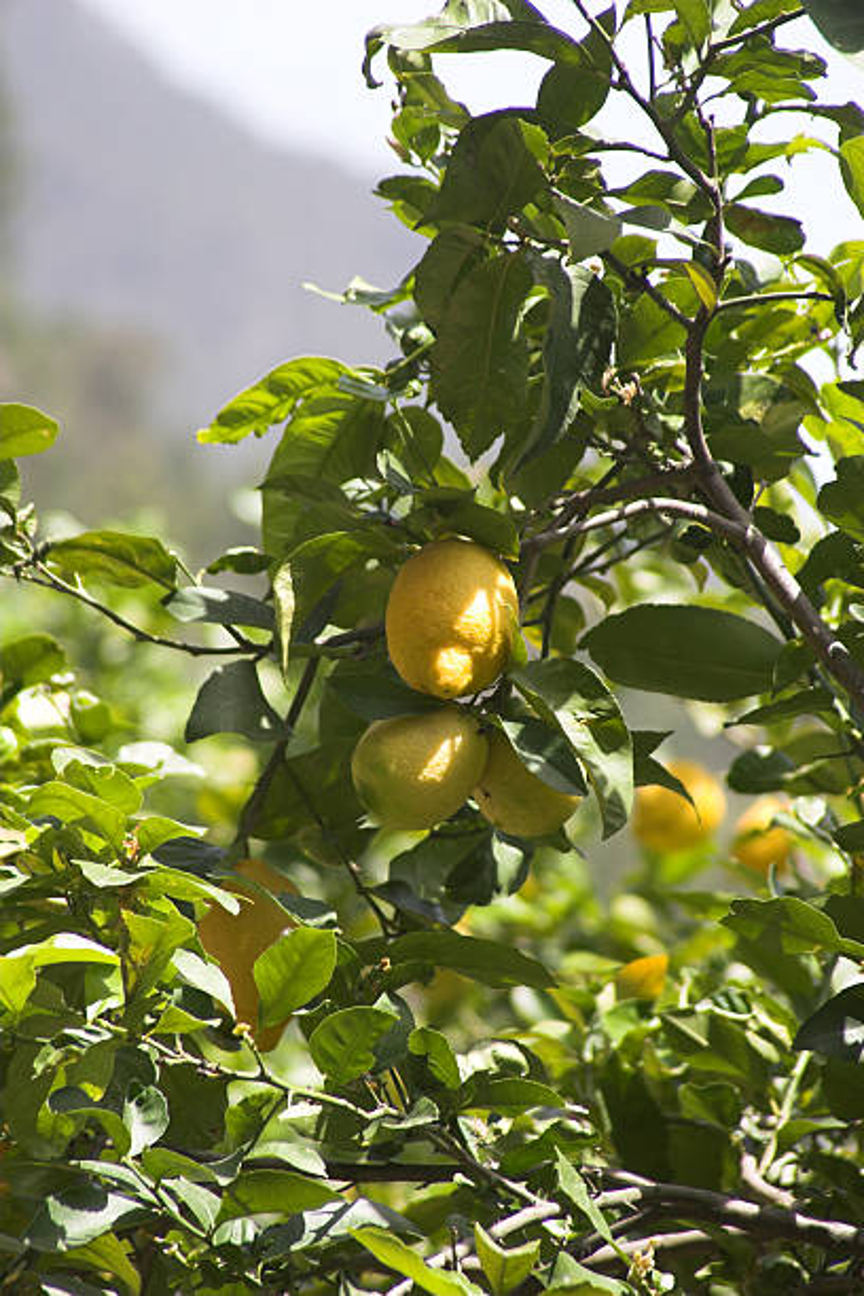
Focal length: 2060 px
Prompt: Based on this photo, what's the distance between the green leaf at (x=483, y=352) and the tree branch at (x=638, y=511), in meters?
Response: 0.105 m

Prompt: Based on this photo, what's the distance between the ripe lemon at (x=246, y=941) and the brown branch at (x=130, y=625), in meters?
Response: 0.180 m

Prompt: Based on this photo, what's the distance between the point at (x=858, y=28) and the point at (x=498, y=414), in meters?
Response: 0.241 m

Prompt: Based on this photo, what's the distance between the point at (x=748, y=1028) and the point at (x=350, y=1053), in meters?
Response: 0.382 m

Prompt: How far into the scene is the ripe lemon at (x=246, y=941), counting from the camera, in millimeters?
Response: 1063 mm

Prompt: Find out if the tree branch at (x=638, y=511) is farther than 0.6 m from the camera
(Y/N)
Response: Y

